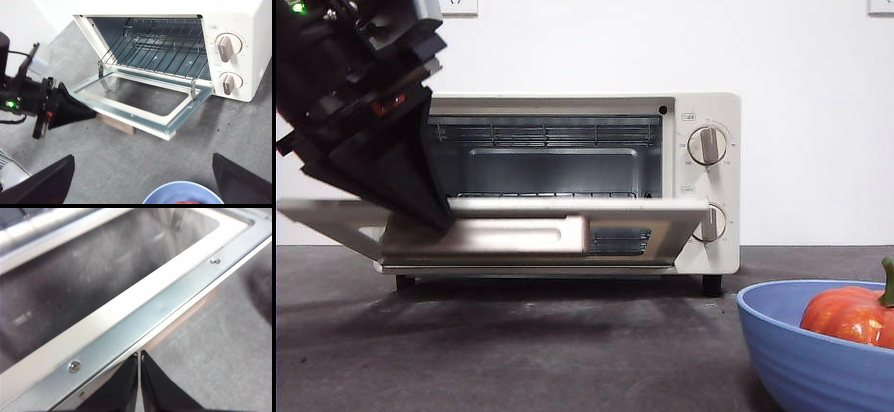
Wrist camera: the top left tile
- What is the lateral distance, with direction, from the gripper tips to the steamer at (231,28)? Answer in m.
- right 0.11 m
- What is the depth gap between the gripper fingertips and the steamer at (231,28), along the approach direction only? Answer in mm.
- 182 mm
